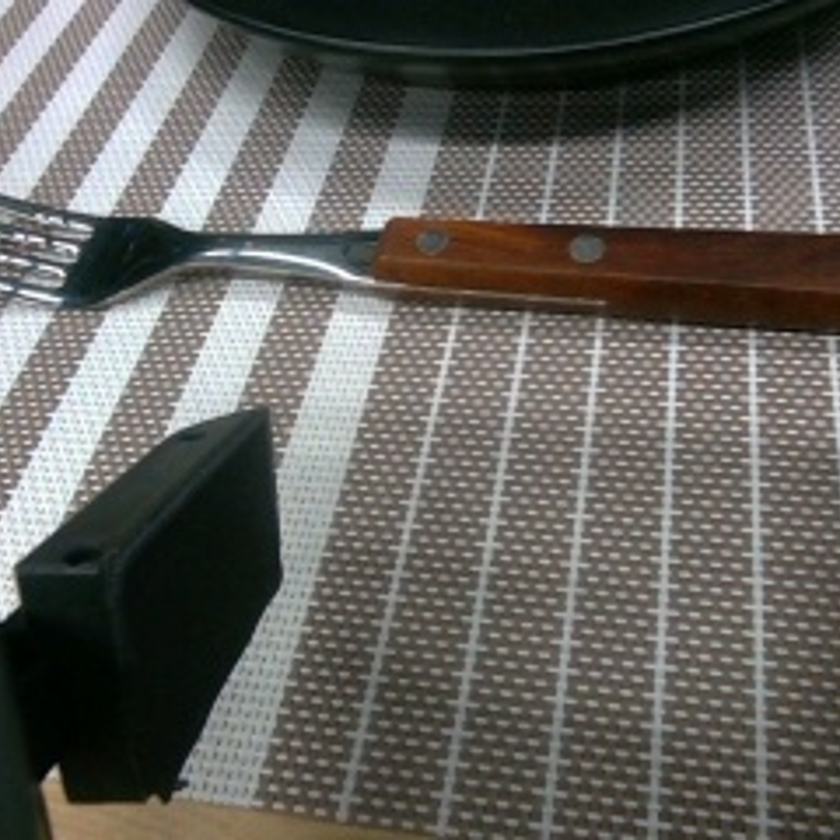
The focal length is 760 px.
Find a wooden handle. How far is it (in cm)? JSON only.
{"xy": [729, 278], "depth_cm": 12.4}
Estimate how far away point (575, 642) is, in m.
0.10
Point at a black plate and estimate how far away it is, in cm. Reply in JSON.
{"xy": [435, 43], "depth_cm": 13.8}
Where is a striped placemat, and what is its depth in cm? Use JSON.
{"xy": [586, 649], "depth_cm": 10.3}
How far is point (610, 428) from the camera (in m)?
0.12
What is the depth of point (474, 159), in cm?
15.7
